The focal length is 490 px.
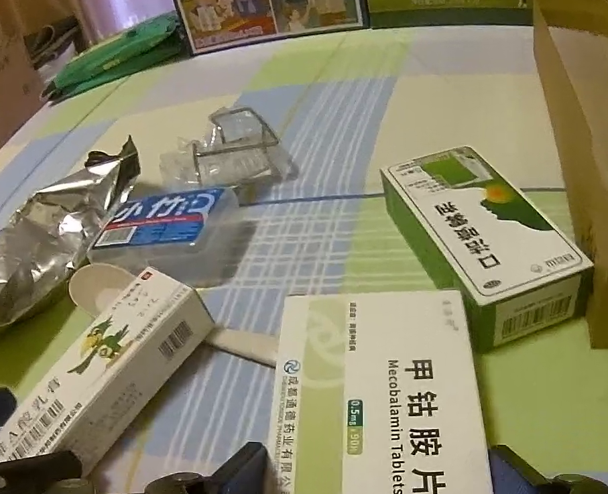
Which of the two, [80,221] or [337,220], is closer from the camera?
[337,220]

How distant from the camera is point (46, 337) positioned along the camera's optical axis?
27.0 centimetres

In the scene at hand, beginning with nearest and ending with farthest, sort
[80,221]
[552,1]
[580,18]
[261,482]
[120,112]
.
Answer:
[261,482]
[580,18]
[552,1]
[80,221]
[120,112]

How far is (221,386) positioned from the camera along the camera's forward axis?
0.696 ft

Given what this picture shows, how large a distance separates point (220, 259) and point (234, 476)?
0.167 meters

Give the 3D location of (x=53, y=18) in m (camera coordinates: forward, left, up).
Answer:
(1.525, 0.916, 0.853)

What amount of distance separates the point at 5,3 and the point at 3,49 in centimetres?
63.6

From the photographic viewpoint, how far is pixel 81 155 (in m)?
0.453

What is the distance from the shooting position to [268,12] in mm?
536

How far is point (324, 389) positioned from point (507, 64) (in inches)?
14.60

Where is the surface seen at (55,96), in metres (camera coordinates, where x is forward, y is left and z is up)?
(0.618, 0.346, 0.219)

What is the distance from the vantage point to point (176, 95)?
49.8cm

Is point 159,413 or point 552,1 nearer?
point 159,413

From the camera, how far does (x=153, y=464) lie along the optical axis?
0.619 ft

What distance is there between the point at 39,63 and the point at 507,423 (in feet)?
5.096

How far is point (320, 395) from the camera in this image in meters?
0.142

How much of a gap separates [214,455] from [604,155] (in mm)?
190

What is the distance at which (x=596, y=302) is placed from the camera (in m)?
0.171

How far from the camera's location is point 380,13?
0.510m

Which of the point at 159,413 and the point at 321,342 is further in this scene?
the point at 159,413

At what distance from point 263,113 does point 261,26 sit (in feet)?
0.666

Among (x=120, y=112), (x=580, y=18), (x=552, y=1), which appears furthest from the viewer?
(x=120, y=112)

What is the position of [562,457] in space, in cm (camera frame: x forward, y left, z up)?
(15.0, -9.1, -7.3)
